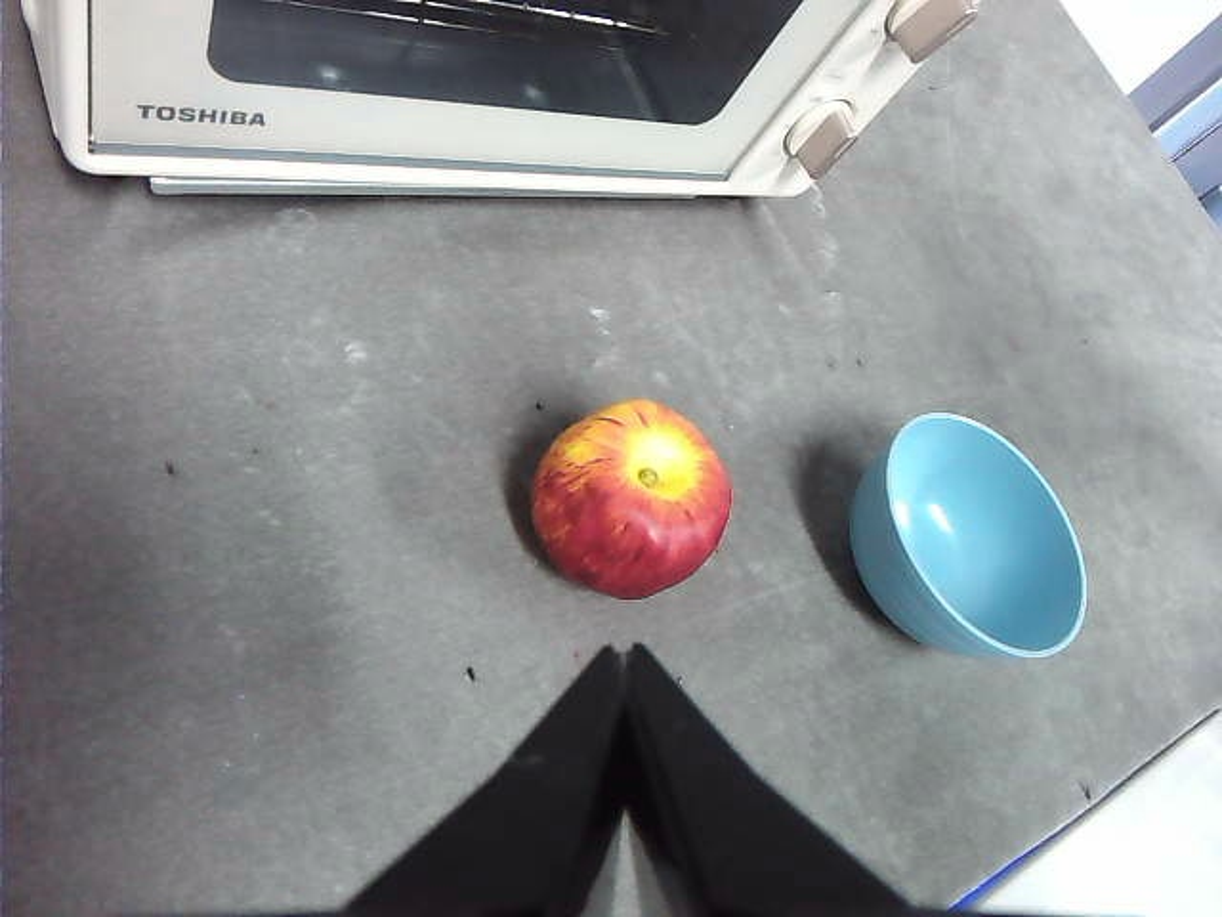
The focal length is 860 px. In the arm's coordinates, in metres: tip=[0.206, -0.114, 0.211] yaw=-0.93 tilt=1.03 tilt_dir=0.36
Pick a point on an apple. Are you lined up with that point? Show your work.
Apple: at (632, 497)
Where the gripper would land, going straight down: (357, 891)
Offset right in the image ≈ 0.062 m
Offset up in the image ≈ 0.120 m
Image right, in the arm's axes = (cos(yaw), sin(yaw)) = (cos(-0.93), sin(-0.93)) = (0.598, -0.802)
Image up, in the arm's axes = (-sin(yaw), cos(yaw)) = (0.802, 0.598)
Move = offset right * image right + offset up * image up = 0.062 * (0.598, -0.802) + 0.120 * (0.802, 0.598) = (0.133, 0.022) m
Target = tip + move = (0.206, -0.114) + (0.133, 0.022) = (0.339, -0.092) m
Distance to move = sqrt(0.133^2 + 0.022^2) = 0.135 m
Lined up (within 0.02 m)? 0.135 >= 0.02, so no
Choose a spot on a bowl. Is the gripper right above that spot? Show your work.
Bowl: at (970, 537)
Where the gripper would land, going straight down: (357, 891)
Offset right in the image ≈ 0.287 m
Offset up in the image ≈ 0.184 m
Image right, in the arm's axes = (cos(yaw), sin(yaw)) = (cos(-0.93), sin(-0.93)) = (0.598, -0.802)
Image up, in the arm's axes = (-sin(yaw), cos(yaw)) = (0.802, 0.598)
Move = offset right * image right + offset up * image up = 0.287 * (0.598, -0.802) + 0.184 * (0.802, 0.598) = (0.319, -0.120) m
Target = tip + move = (0.206, -0.114) + (0.319, -0.120) = (0.525, -0.234) m
Distance to move = sqrt(0.319^2 + (-0.120)^2) = 0.341 m
Lined up (within 0.02 m)? 0.341 >= 0.02, so no
